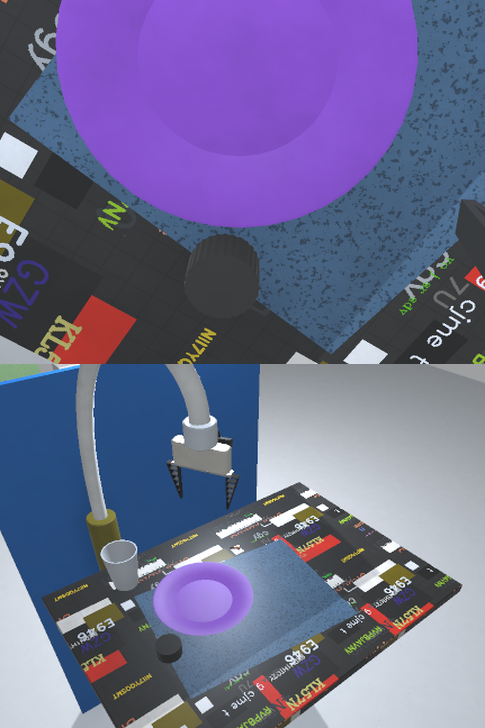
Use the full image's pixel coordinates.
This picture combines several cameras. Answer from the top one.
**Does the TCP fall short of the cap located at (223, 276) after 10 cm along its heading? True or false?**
true

